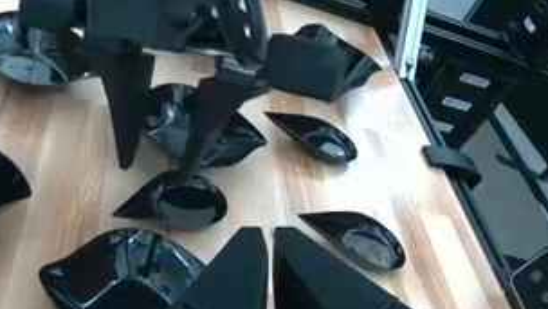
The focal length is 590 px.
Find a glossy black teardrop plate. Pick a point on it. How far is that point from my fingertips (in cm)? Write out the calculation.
Where the fingertips would meet: pixel (272, 258), depth ≈ 11.0 cm
Glossy black teardrop plate: pixel (325, 141), depth ≈ 49.9 cm
Forward = object depth − fingertip depth = 49.9 − 11.0 = 38.9 cm
Right of the fingertips ≈ 8.1 cm
Down from the fingertips ≈ -3.1 cm
Distance = √(forward² + right² + down²) = √(38.9² + 8.1² + (-3.1)²) = 39.9 cm
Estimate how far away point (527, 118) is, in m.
2.586
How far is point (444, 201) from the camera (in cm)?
52.5
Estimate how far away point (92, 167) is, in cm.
40.0
